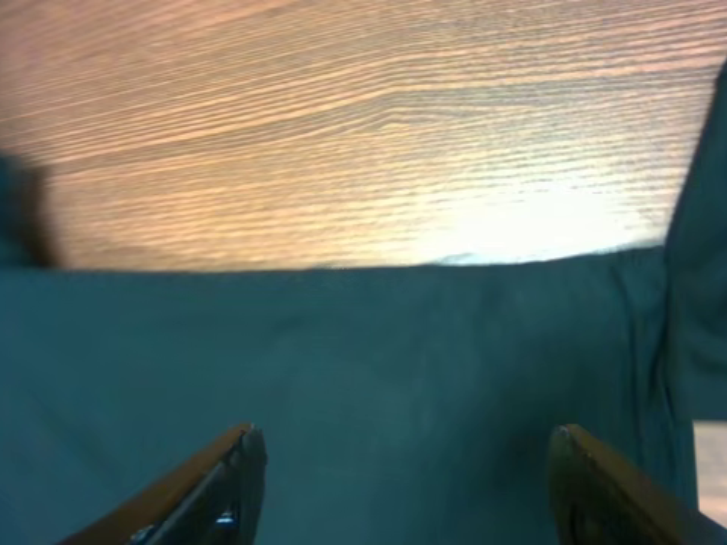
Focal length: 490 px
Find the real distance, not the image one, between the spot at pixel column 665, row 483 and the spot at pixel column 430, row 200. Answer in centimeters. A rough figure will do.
about 19 centimetres
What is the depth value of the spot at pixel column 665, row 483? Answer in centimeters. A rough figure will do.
about 22 centimetres
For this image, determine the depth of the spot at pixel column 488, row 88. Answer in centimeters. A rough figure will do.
about 28 centimetres
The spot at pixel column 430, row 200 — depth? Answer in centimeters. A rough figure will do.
about 28 centimetres
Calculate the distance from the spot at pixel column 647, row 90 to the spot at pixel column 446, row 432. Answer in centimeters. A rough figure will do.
about 21 centimetres
